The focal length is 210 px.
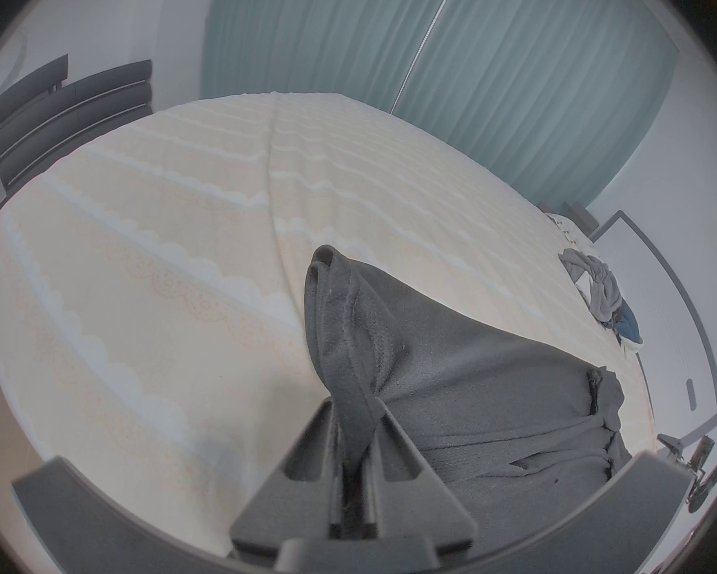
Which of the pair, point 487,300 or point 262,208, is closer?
point 262,208

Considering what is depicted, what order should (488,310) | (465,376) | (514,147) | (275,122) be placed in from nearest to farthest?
1. (465,376)
2. (488,310)
3. (275,122)
4. (514,147)

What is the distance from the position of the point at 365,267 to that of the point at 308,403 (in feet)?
0.33

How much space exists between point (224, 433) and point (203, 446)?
1.2 centimetres

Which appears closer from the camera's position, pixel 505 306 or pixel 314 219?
pixel 314 219

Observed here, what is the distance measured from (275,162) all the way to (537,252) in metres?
0.58

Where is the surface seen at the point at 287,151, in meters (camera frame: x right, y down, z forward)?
(-0.093, -0.180, 0.244)

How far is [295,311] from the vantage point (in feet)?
0.41

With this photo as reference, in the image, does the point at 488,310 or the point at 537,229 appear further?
the point at 537,229

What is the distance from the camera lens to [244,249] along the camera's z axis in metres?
0.14

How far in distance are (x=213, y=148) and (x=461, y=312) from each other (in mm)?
336

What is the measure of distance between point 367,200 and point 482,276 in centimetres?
16.4

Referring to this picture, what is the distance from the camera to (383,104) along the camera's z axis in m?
1.12

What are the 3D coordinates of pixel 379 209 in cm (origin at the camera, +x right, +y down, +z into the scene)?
(2.4, -8.7, 23.2)

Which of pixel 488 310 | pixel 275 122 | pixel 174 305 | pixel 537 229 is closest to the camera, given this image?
pixel 174 305

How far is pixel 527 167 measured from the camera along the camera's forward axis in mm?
1154

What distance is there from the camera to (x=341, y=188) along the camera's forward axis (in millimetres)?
230

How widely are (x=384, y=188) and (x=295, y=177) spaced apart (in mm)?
122

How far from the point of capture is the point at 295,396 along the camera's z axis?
3.70 inches

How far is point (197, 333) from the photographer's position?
0.306 feet

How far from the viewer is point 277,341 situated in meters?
0.11

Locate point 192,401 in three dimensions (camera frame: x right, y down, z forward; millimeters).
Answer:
(-77, 53, 74)

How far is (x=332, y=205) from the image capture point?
0.20 meters
